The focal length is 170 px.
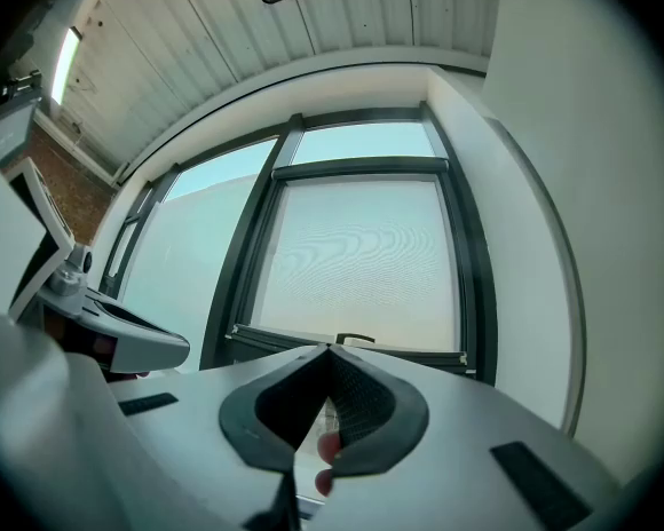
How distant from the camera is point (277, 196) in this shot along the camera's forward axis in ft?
2.645

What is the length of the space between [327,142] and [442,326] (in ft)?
3.914

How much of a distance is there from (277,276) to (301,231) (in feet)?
0.733

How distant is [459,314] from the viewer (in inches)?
18.27

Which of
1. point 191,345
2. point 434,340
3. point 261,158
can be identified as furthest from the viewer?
point 261,158

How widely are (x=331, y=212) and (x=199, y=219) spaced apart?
3.000ft

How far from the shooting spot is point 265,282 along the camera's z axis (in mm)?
701

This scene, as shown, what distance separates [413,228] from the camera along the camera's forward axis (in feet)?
2.127

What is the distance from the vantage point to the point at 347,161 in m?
0.710

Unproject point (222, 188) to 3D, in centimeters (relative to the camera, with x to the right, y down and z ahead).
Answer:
(-76.9, -54.3, 102.7)

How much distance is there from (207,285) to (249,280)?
0.301 m

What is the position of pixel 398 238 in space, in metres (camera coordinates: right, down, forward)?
(0.262, -0.105, 0.647)

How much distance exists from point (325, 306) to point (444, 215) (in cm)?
59.3

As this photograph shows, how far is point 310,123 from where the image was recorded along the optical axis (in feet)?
3.521

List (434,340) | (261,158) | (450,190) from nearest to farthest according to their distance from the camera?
(434,340)
(450,190)
(261,158)

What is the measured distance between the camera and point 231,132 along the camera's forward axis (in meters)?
1.166

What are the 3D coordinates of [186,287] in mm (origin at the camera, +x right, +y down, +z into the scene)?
(-813, 129, 786)

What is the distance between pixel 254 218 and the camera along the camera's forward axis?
2.338ft

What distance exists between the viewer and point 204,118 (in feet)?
3.364

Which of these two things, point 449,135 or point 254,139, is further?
point 254,139

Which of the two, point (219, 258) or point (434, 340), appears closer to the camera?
point (434, 340)

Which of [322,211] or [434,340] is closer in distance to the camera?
[434,340]

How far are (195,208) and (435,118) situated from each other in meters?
1.698
